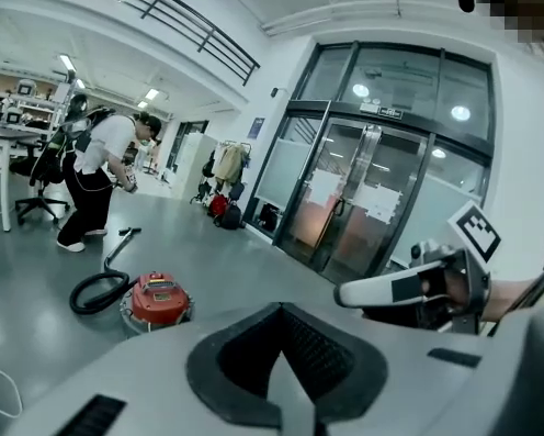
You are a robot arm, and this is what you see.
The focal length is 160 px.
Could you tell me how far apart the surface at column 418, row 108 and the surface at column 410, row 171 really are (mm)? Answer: About 1111 mm
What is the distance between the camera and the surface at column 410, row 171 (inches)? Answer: About 68 in
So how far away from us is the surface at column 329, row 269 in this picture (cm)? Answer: About 233 cm
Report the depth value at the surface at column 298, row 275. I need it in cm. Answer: About 218 cm
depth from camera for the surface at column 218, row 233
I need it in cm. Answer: About 255 cm
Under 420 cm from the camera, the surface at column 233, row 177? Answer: Yes
